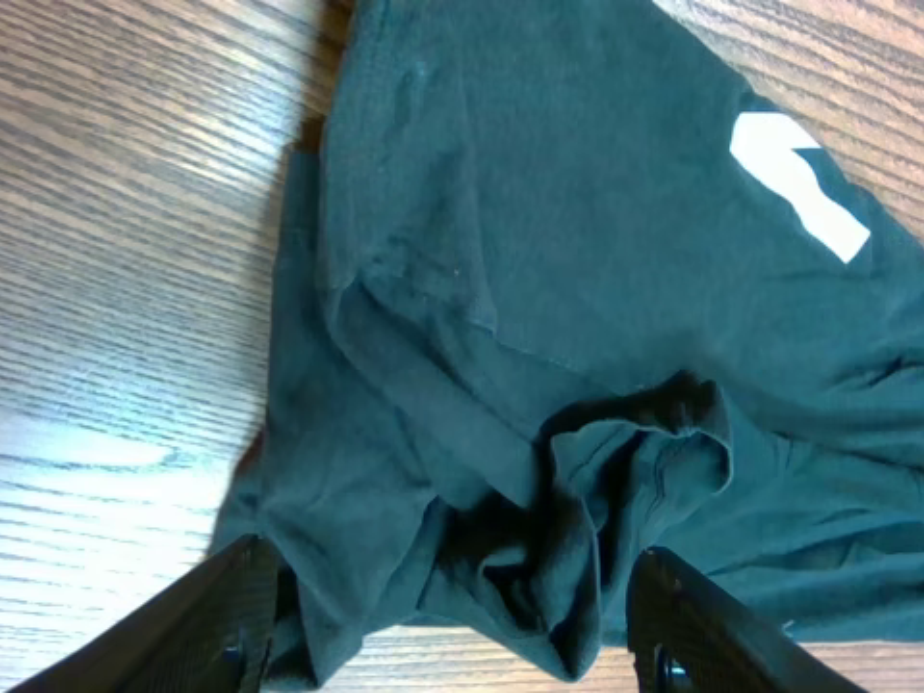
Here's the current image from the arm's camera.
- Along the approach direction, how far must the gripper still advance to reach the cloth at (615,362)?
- 6.1 in
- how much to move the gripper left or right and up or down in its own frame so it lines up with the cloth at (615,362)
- 2.5 in to the right, then 1.7 in down
